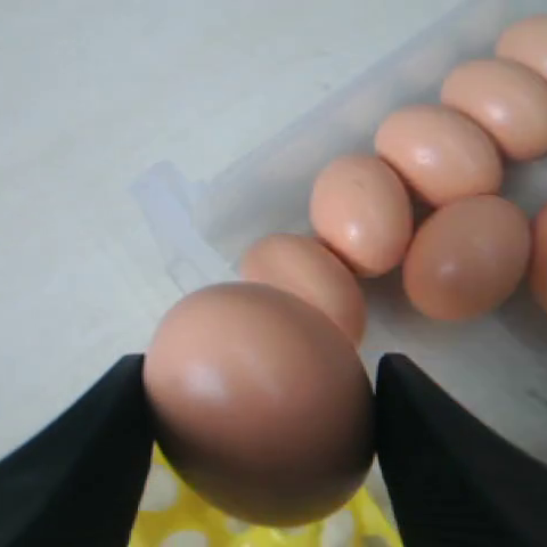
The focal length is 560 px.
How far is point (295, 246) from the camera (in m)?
0.22
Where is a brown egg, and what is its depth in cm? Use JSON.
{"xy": [260, 392], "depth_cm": 9.8}
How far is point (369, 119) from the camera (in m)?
0.27
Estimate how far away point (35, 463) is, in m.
0.08
